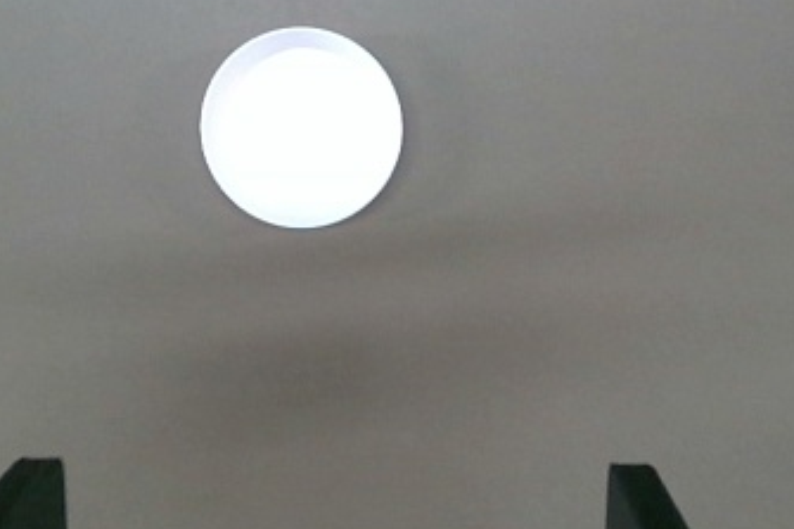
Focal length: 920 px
Q: What's the remaining forward stroke to the white bowl at 299,110? Roughly is fine. Reply in plain English.
A: It's 43 cm.
Q: Is the white bowl at 299,110 higher or lower than the gripper's aim point in the wrist camera, and by what distance? Roughly is fine. Reply in plain English.
A: Target offset 4 cm up.
Q: From the wrist camera, does the white bowl at 299,110 show up left or right of the gripper? Reply in plain English.
A: Going by the photo, left.
